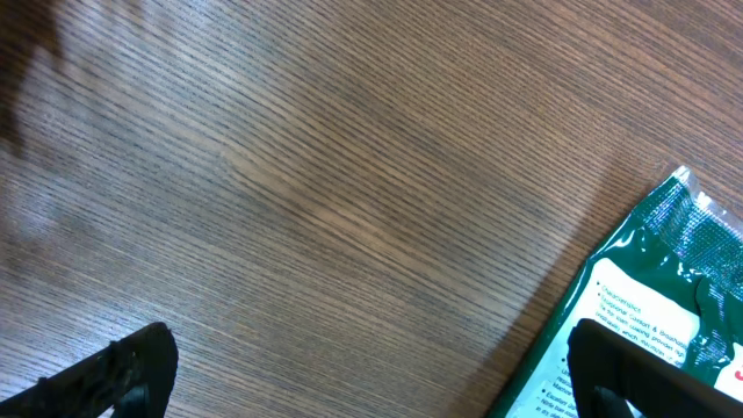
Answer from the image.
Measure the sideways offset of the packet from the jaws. For the packet: 5.1 in to the right.
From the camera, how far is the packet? The camera is 6.6 in from the packet.
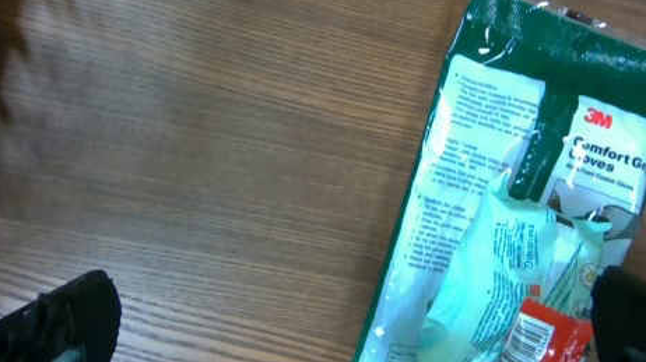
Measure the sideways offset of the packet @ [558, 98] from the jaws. For the packet @ [558, 98]: 4.3 in to the right.
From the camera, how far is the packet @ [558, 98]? The camera is 9.5 in from the packet @ [558, 98].
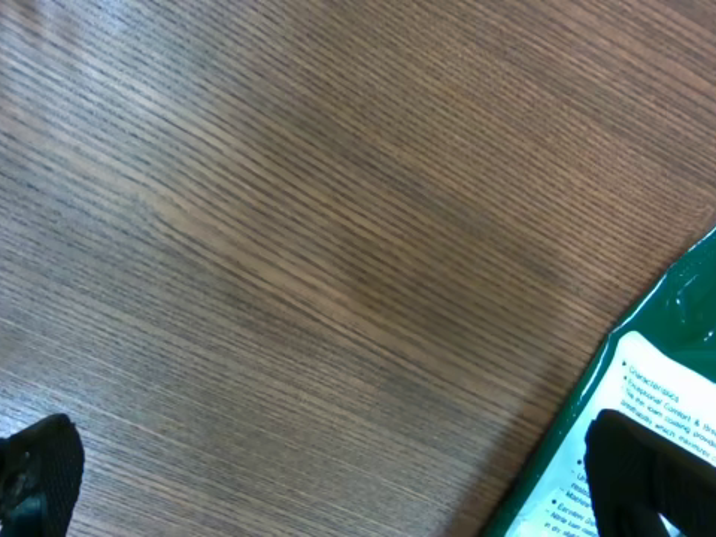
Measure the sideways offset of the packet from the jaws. For the packet: 5.1 in to the right.
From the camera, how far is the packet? The camera is 6.6 in from the packet.
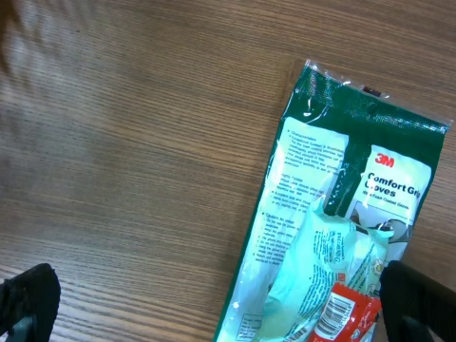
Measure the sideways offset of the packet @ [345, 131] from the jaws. For the packet @ [345, 131]: 3.9 in to the right.
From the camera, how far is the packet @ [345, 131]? The camera is 9.6 in from the packet @ [345, 131].
